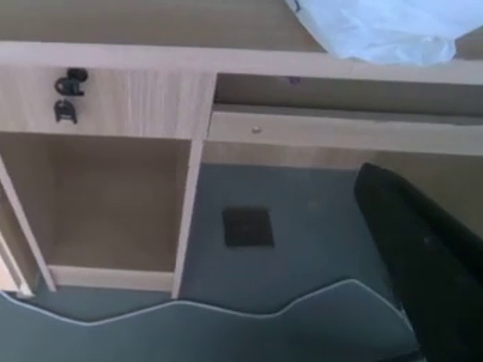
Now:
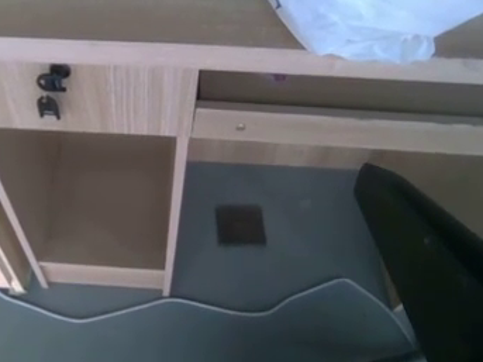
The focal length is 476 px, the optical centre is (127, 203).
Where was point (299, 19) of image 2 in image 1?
[320, 22]
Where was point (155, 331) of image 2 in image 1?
[164, 334]
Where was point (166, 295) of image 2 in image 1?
[175, 297]
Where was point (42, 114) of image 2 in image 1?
[59, 118]
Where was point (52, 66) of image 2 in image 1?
[70, 71]
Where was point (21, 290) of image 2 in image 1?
[30, 294]
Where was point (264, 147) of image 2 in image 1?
[270, 148]
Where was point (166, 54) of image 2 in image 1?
[186, 57]
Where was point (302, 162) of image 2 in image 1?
[308, 163]
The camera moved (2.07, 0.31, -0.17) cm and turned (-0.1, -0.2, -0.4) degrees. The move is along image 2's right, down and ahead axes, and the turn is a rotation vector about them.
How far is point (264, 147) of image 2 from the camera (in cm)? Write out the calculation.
Match in image 1: (270, 148)
Lens distortion: small
With the camera's turn undone = (270, 148) rotated by (0.1, 0.2, 0.4) degrees = (272, 148)
Disparity in x = 272 - 264 = 8 px, too small to triangulate
Depth by eye ≈ 121.0 cm
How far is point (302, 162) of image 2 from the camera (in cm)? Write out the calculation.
Match in image 1: (308, 163)
Lens distortion: small
With the camera's turn undone = (308, 163) rotated by (0.1, 0.2, 0.4) degrees = (310, 163)
Disparity in x = 310 - 302 = 8 px, too small to triangulate
Depth by eye ≈ 123.6 cm
